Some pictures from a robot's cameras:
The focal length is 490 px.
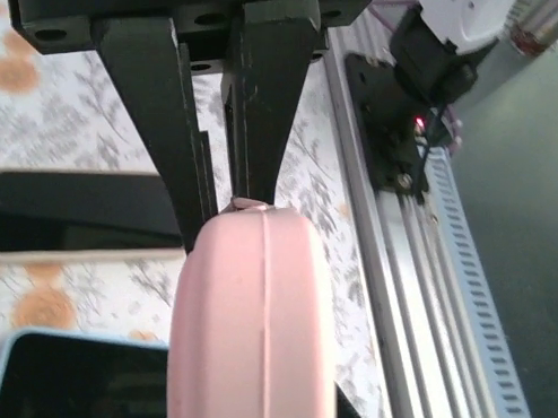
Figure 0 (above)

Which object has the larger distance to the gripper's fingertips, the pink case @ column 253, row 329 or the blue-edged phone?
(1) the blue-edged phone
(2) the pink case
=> 1
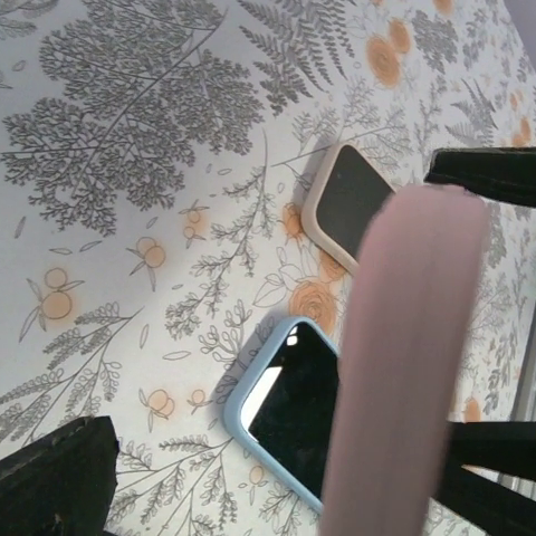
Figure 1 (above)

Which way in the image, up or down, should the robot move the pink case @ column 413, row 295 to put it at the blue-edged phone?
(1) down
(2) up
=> 1
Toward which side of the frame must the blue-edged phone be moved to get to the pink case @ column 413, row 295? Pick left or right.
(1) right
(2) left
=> 1
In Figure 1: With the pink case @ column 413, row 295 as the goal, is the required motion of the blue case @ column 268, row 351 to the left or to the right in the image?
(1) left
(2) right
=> 2
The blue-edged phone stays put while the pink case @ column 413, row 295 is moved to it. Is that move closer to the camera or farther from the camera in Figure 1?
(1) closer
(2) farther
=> 2
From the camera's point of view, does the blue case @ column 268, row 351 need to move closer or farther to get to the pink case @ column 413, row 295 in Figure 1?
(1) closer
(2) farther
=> 1
